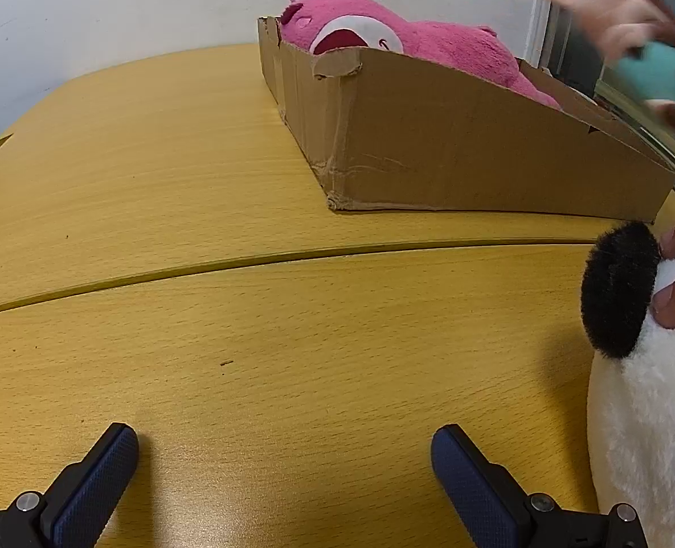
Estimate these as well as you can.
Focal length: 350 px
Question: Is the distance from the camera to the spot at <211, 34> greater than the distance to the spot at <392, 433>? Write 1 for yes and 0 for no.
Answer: 1

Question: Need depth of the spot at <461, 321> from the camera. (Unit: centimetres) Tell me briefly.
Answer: Its depth is about 15.0 centimeters.

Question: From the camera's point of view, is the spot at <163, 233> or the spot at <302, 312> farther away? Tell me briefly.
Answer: The more distant is the spot at <163, 233>.

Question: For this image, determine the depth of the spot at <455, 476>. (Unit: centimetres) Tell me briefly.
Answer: 8.9 centimeters from the camera.

